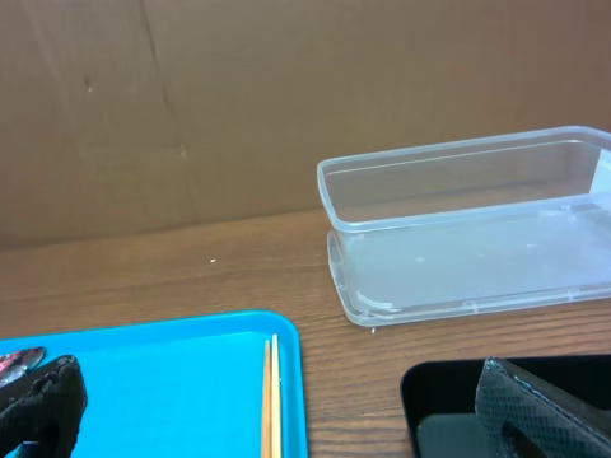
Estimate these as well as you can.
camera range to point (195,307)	17 inches
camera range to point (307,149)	23 inches
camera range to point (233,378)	13 inches
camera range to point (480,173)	20 inches
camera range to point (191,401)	13 inches
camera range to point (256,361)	14 inches
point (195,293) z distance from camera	18 inches
